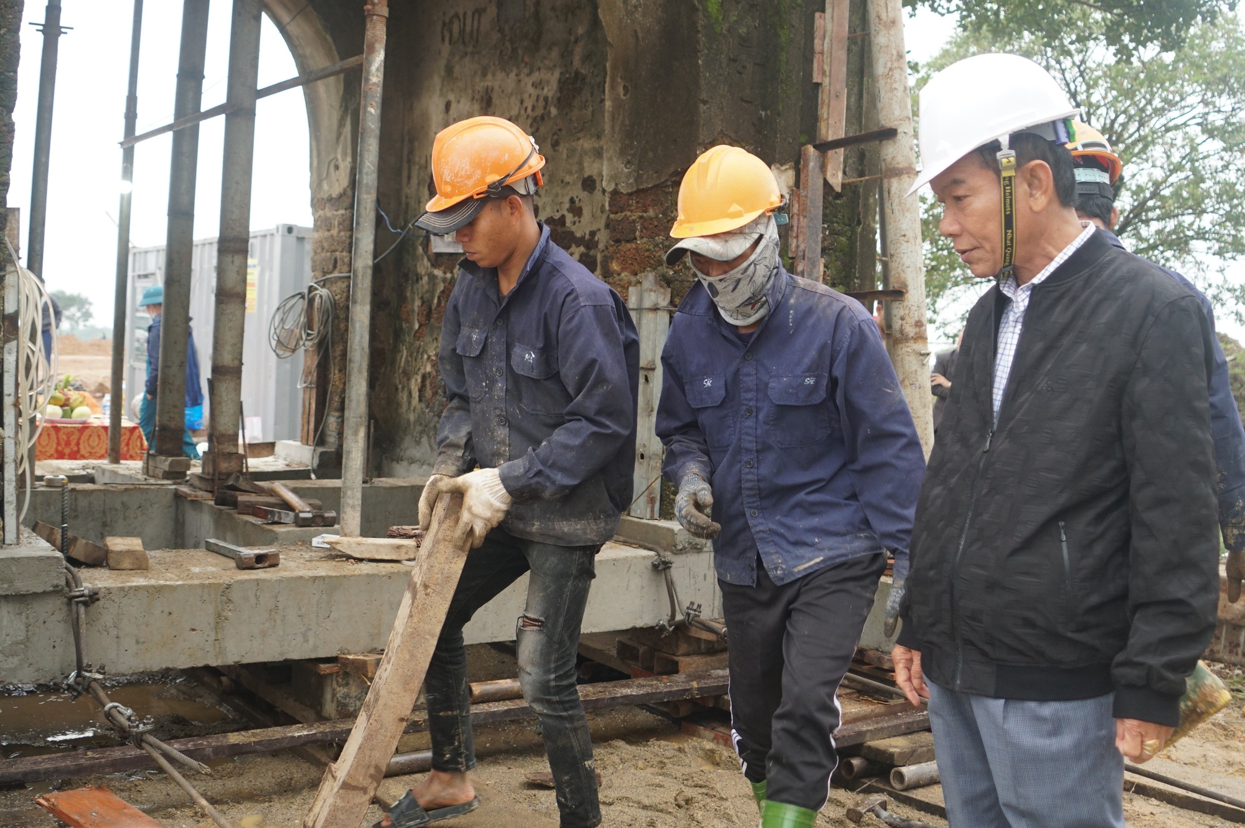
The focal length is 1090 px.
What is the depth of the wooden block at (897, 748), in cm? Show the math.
Endpoints: (859, 755), (933, 742)
Actual size ≈ 29.0 cm
Size in pixels = √((933 − 859)² + (755 − 742)²) = 75 px
Distance = focal length × actual size / size in pixels = 1090 × 29.0 / 75 = 421.5 cm
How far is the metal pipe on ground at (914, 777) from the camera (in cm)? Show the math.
Endpoints: (889, 781), (938, 770)
Actual size ≈ 18.3 cm
Size in pixels = √((938 − 889)² + (781 − 770)²) = 50 px
Distance = focal length × actual size / size in pixels = 1090 × 18.3 / 50 = 398.9 cm
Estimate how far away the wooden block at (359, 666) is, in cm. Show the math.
Endpoints: (336, 658), (382, 658)
Actual size ≈ 17.9 cm
Size in pixels = 382 − 336 = 46 px
Distance = focal length × actual size / size in pixels = 1090 × 17.9 / 46 = 424.2 cm
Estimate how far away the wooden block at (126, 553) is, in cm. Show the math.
Endpoints: (106, 557), (148, 557)
Actual size ≈ 16.5 cm
Size in pixels = 148 − 106 = 42 px
Distance = focal length × actual size / size in pixels = 1090 × 16.5 / 42 = 428.2 cm
